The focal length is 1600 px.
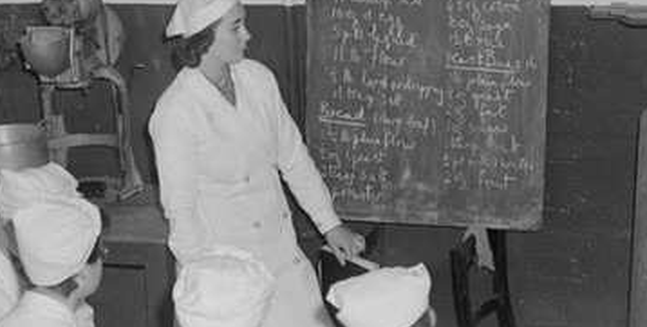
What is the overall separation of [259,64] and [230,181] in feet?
1.55

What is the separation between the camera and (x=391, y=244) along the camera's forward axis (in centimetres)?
589

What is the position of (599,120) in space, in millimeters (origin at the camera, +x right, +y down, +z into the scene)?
(953, -150, 5530)

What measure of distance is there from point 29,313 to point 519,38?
2451mm

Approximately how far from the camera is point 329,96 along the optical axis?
18.8 feet

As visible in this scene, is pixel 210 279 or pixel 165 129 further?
pixel 165 129

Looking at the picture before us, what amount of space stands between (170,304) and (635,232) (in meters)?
1.58

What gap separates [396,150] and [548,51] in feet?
2.12

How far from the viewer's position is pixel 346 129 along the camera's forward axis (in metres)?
5.74

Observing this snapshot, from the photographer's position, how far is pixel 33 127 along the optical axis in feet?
19.1

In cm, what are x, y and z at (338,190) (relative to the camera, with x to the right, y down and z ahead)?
(6, 10, 580)

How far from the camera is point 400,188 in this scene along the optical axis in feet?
18.8

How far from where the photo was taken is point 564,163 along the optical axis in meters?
5.61

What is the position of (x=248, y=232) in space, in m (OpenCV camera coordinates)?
(-0.24, 0.22, 5.14)

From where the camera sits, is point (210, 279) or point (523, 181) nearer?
point (210, 279)

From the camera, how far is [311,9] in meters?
5.71

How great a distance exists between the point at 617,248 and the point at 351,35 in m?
1.20

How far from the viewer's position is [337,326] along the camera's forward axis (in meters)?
5.74

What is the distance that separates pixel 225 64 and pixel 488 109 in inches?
40.7

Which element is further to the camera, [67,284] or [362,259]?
[362,259]

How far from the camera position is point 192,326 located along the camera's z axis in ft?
10.6
